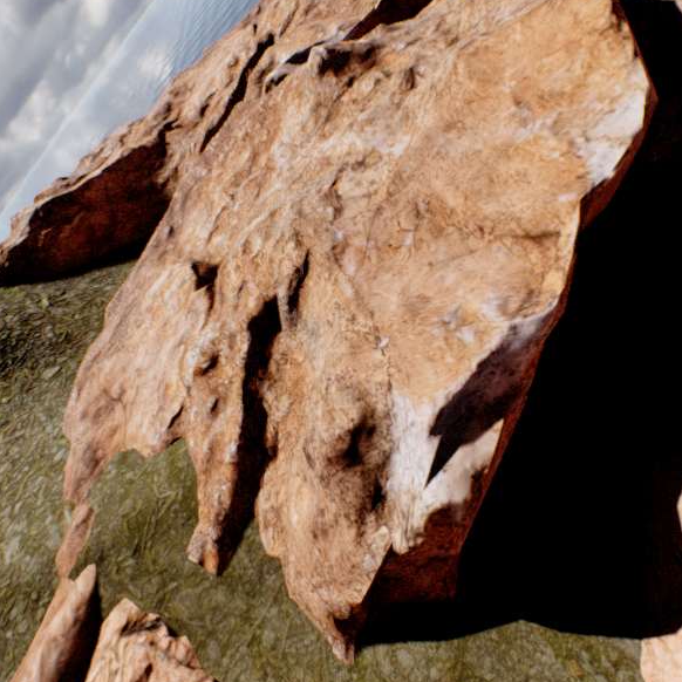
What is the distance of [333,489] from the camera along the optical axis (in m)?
13.2

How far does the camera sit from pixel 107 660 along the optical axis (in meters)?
16.3

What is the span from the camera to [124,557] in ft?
61.6

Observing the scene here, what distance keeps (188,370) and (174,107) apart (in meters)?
48.7

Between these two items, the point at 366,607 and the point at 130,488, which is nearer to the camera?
the point at 366,607

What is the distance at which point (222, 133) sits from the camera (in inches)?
1391

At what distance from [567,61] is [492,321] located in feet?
38.9

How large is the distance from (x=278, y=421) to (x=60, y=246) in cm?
3868

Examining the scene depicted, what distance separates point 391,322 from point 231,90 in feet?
145

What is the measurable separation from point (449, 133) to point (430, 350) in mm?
11669

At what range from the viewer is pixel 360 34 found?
3339 centimetres

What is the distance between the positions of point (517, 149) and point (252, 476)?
1871cm

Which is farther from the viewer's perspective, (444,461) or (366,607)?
(366,607)

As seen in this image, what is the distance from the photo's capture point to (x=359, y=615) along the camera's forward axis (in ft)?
43.5

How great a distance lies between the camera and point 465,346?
1230 cm

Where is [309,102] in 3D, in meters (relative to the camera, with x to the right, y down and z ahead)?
(-2.34, -18.45, 29.10)

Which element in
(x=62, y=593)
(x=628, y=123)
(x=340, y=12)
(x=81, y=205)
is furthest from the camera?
(x=81, y=205)

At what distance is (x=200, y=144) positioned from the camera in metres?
44.7

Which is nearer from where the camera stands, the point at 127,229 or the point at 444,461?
the point at 444,461

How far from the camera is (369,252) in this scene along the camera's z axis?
17.7m

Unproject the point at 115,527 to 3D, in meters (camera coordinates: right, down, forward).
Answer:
(-11.55, 9.62, 19.70)

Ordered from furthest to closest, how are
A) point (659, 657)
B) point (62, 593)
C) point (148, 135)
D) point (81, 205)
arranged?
point (148, 135) > point (81, 205) > point (62, 593) > point (659, 657)

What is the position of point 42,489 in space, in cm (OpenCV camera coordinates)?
(-1857, 928, 2410)
